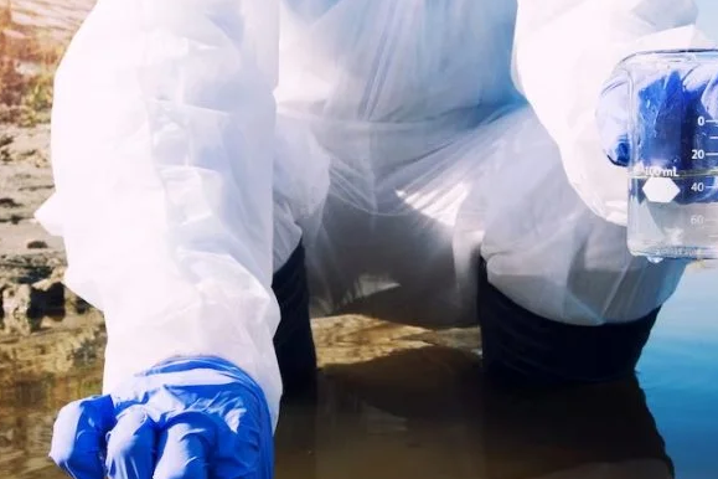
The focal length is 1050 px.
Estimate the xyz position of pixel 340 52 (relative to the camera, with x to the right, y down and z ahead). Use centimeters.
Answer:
(-3, -34, 192)

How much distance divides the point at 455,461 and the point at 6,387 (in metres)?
1.01

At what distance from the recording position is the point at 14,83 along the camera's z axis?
272 inches

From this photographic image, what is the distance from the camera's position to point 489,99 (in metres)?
2.08

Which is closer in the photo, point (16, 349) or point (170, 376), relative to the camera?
point (170, 376)

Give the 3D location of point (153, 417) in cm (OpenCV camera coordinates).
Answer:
(-19, 16, 94)

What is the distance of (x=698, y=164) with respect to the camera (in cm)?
113

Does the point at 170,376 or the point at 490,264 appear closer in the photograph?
the point at 170,376

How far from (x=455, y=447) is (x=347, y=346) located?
3.14 ft

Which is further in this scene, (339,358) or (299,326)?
(339,358)

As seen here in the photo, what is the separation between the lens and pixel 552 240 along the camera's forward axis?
5.73 feet

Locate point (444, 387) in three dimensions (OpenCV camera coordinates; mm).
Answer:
(170, 295, 2076)

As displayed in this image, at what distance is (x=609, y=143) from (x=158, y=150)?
1.79 feet

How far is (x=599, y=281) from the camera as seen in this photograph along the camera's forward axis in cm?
175

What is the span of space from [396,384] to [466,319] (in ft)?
0.65

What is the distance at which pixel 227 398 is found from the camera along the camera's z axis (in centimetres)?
96

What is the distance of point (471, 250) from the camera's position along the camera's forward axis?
6.42 ft

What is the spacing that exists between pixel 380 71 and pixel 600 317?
0.59m

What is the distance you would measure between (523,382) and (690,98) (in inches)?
39.1

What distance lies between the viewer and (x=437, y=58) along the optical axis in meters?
1.96

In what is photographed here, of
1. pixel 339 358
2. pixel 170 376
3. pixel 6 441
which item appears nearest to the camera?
pixel 170 376

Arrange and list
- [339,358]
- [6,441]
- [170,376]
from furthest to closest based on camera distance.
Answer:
[339,358], [6,441], [170,376]

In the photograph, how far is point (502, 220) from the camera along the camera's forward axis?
1.81 m
